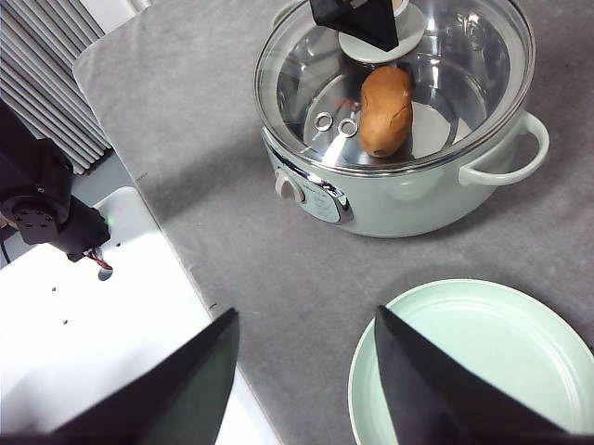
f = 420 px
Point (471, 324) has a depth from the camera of 382 mm.
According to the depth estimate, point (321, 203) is 382 mm from the camera.
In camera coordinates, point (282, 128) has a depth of 381 mm.
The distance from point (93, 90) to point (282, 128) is 450 mm.
